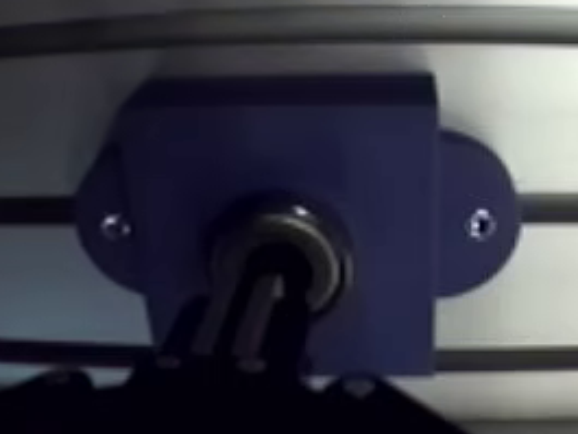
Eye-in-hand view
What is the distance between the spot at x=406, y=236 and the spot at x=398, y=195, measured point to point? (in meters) Best guess: 0.011 meters.
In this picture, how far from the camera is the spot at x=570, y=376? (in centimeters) I'd say 24.1 centimeters.
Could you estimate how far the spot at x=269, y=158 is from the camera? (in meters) I'd say 0.194 meters.
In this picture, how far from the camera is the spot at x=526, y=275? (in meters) The camera is 0.227 meters from the spot at x=526, y=275.
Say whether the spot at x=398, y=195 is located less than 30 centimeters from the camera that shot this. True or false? True
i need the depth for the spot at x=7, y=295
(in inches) Depth: 9.9 inches.
